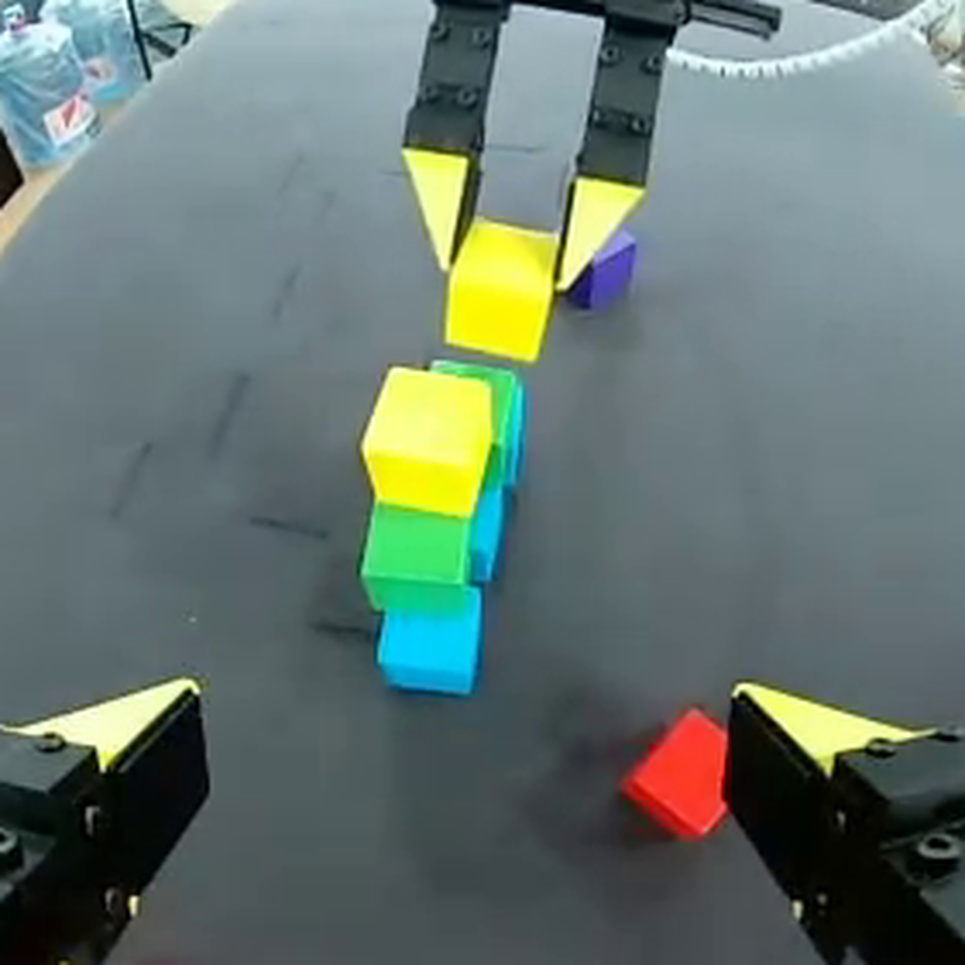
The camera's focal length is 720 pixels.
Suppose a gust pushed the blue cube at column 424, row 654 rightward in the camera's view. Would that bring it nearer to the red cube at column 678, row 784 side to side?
yes
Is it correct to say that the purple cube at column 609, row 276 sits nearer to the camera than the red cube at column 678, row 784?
no
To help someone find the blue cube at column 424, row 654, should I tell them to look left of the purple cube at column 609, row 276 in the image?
yes
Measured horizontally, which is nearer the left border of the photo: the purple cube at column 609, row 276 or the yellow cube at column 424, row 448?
the yellow cube
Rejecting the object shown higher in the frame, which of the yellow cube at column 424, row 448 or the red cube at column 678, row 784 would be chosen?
the red cube
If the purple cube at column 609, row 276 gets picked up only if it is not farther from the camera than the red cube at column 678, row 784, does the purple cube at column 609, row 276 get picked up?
no
